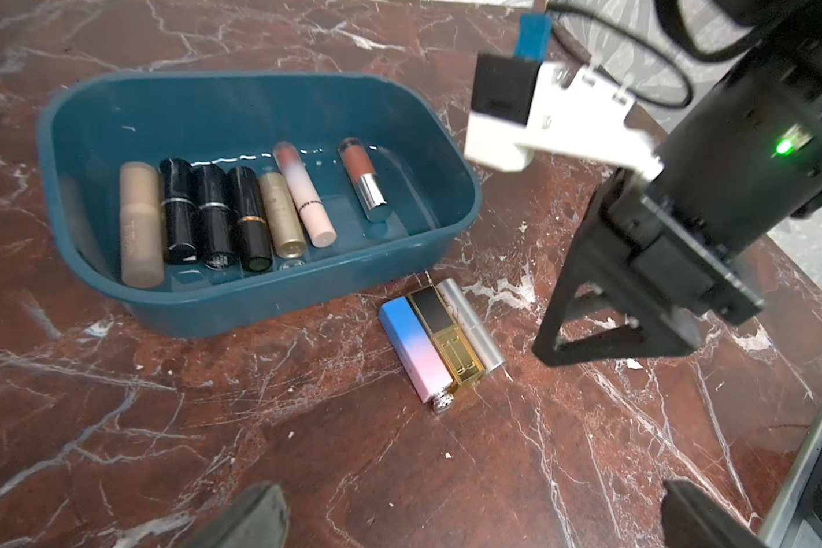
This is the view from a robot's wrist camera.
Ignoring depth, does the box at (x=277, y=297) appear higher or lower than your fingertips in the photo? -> higher
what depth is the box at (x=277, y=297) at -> approx. 9.0 in
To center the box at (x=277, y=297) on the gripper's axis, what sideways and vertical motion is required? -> left by 4.5 in, then down by 0.9 in
